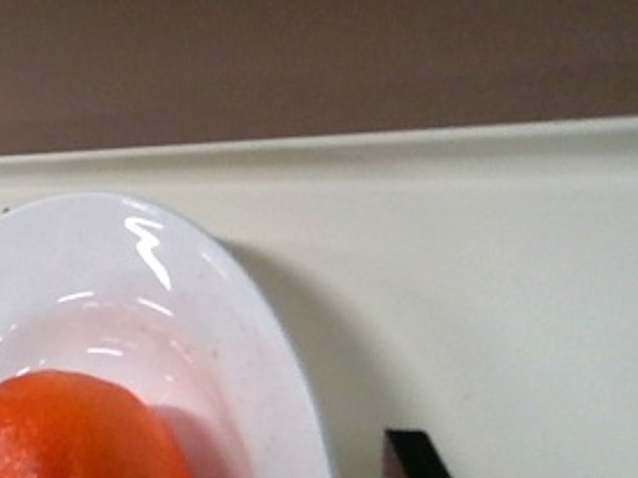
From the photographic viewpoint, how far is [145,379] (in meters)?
0.279

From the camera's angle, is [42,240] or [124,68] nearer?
[42,240]

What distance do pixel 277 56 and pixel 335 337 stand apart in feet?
0.324

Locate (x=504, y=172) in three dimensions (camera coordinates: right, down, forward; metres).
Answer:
(0.047, -0.018, 0.238)

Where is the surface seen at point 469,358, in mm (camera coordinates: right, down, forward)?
(35, 28, 230)

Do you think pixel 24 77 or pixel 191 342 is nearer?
pixel 191 342

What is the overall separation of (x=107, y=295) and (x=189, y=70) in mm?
86

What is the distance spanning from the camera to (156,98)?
32.5 centimetres

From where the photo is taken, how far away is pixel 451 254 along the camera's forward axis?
241mm

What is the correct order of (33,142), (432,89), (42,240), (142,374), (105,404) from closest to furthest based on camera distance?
1. (105,404)
2. (432,89)
3. (142,374)
4. (42,240)
5. (33,142)

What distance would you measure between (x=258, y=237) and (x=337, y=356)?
4.7cm

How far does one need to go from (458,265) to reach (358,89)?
6.6 centimetres

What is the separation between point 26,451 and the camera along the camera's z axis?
21.6 cm

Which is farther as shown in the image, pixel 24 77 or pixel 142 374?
pixel 24 77

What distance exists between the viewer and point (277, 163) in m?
0.280

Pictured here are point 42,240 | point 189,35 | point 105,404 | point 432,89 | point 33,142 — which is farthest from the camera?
point 33,142

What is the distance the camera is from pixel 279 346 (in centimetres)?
22.9

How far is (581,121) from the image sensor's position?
23.3 centimetres

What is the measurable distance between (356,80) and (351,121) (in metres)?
0.014

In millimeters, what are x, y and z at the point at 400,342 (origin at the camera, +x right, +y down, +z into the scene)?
(20, 26, 241)

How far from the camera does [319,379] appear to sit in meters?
0.253

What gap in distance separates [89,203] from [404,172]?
0.104 meters

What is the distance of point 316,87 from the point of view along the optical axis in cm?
28.3
